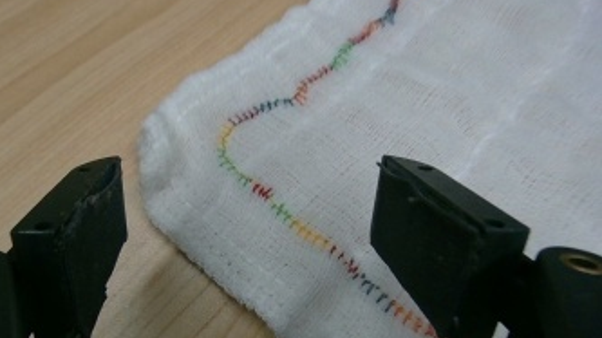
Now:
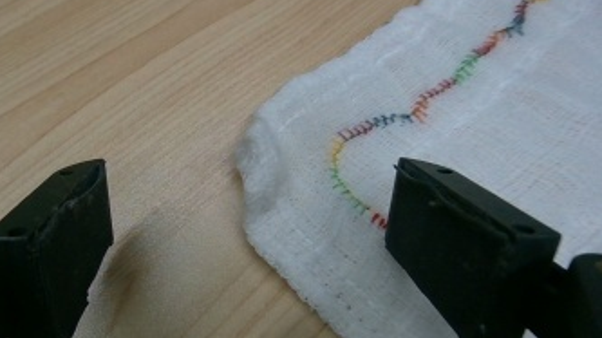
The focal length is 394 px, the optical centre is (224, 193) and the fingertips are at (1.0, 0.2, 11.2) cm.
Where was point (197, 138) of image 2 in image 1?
[109, 134]
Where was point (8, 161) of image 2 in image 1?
out of view
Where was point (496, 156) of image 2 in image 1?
[362, 128]
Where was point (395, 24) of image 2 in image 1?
[283, 22]
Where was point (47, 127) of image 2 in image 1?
out of view
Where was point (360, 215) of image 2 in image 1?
[243, 186]
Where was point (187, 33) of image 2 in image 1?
[103, 44]
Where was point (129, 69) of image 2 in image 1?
[52, 80]
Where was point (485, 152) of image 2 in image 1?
[353, 125]
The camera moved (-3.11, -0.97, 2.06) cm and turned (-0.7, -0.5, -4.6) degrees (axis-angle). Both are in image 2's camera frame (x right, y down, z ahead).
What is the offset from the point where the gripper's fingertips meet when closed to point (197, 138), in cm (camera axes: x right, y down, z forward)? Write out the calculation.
Same point in image 1: (109, 134)
Lens distortion: small
With the camera's turn undone = (109, 134) rotated by (0.7, 0.5, 4.6) degrees = (118, 120)
Shift in x = 118 − 197 = -79 px
Pixels from centre = 118 − 224 = -106 px
Depth = (focal length × move right − pixels from centre × move ahead) ÷ shift = (394 × (-3.11) − (-106) × 2.06) ÷ (-79) = (-1225.34 − (-218.36)) ÷ (-79) = -1006.98 ÷ (-79) = 12.7 cm
Right of the camera = (x − centre x) × depth ÷ focal length = (197 − 224) × 12.7 ÷ 394 = -0.9 cm
Down from the camera = (y − centre y) × depth ÷ focal length = (138 − 193) × 12.7 ÷ 394 = -1.8 cm
From the fingertips = (right, down, depth) − fingertips = (-0.9, -1.8, 12.7) − (1.0, 0.2, 11.2) = (-1.9, -2.0, 1.5) cm
Is that point where the fingertips would close? no
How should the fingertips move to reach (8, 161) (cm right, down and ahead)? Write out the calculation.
Same point in image 1: out of view, so can't triangulate
Depth ≈ 11.9 cm
Right of the camera = (x − centre x) × depth ÷ focal length = (8 − 224) × 11.9 ÷ 394 = -6.5 cm
Down from the camera = (y − centre y) × depth ÷ focal length = (161 − 193) × 11.9 ÷ 394 = -1.0 cm
From the fingertips = (right, down, depth) − fingertips = (-6.5, -1.0, 11.9) − (1.0, 0.2, 11.2) = (-7.5, -1.2, 0.7) cm
Is that point where the fingertips would close? no
